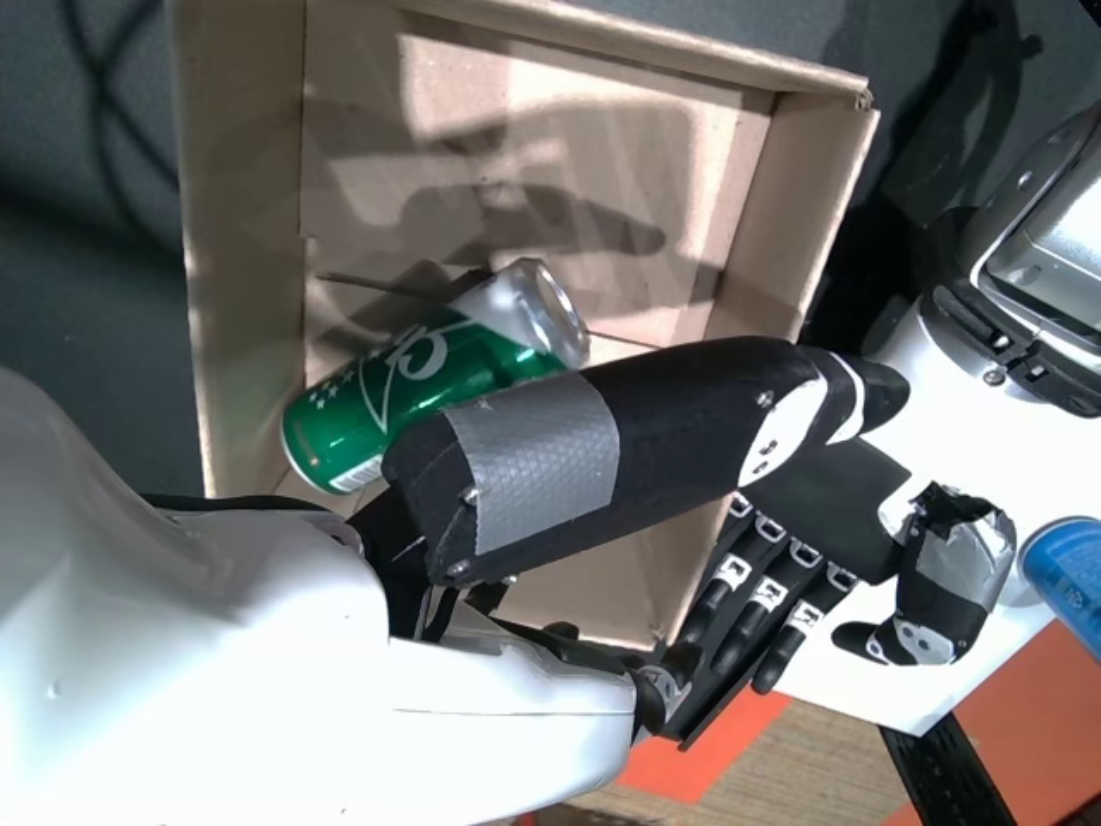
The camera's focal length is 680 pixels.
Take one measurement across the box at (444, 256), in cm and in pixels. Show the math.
True span ≈ 19.6 cm
Edges: (186, 256), (824, 256)
Apparent span = 824 − 186 = 638 px
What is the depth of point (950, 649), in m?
0.256
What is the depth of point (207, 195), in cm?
19.9
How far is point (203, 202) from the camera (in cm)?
19.9
